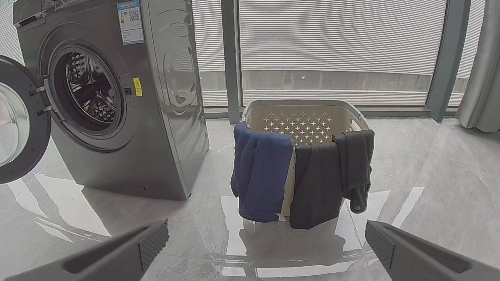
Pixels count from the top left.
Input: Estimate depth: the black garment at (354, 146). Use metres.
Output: I'd say 0.538 metres.
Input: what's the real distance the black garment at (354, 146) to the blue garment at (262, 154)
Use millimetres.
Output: Roughly 249 millimetres in a straight line.
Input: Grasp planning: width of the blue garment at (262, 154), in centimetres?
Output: I'd put it at 15.1 centimetres.
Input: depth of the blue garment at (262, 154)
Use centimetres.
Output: The camera is 54.1 centimetres from the blue garment at (262, 154).
